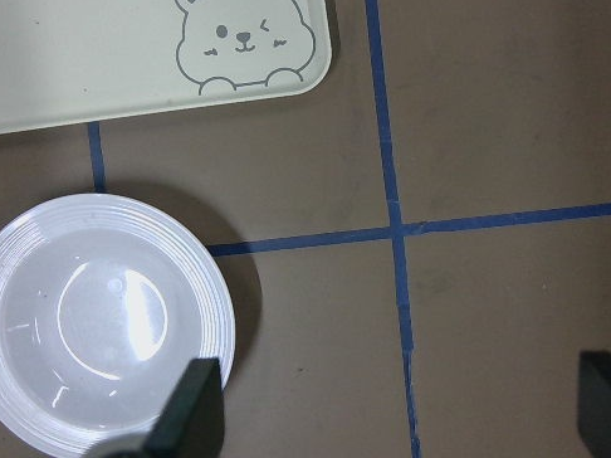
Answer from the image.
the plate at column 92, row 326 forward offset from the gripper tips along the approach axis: 32.5 centimeters.
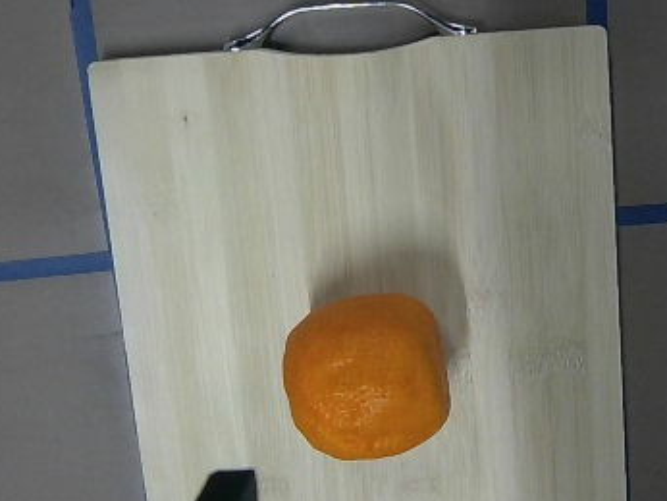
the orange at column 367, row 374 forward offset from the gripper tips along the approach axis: 20.5 centimeters.
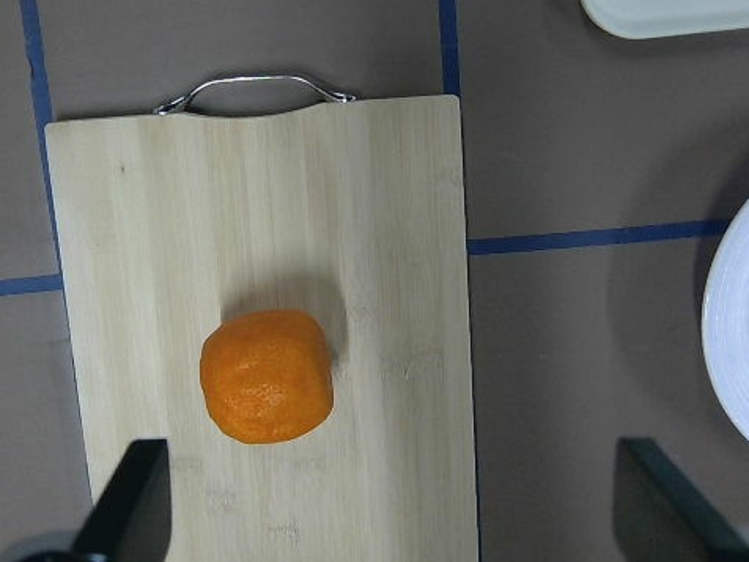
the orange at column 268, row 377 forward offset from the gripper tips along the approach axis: 21.0 centimeters.
